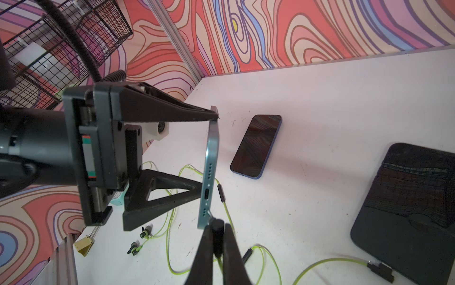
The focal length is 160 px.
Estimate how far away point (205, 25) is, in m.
0.56
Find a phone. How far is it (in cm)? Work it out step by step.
Position in the image: (253, 151)
Edges: (243, 175), (267, 114)
Size in the image = √((267 − 243)² + (175 − 114)²) = 66 px
Physical size ≈ 15.1 cm
Depth = focal length × physical size ÷ size in the image = 160 × 15.1 ÷ 66 = 36.6 cm
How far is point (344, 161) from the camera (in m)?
0.25
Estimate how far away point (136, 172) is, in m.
0.17
